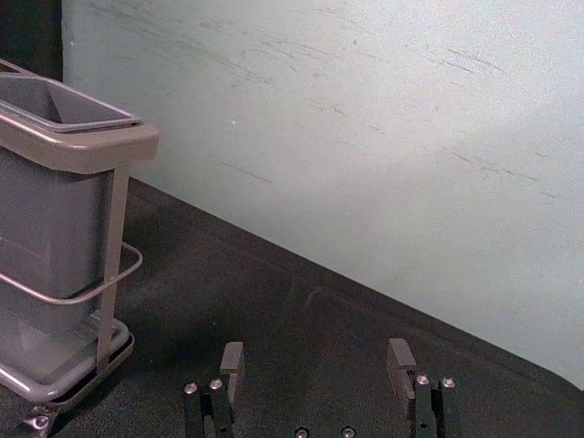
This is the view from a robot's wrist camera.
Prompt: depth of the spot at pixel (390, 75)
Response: Approx. 0.598 metres.

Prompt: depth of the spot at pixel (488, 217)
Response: Approx. 0.628 metres.

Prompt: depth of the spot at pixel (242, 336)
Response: Approx. 0.301 metres.

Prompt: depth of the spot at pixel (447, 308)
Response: Approx. 0.718 metres.

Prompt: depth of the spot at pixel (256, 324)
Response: Approx. 0.320 metres.

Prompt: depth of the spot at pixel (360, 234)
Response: Approx. 0.721 metres.

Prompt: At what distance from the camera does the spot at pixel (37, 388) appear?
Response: Approx. 0.200 metres.

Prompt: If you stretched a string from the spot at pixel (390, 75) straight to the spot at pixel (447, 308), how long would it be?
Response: Approx. 0.462 metres.

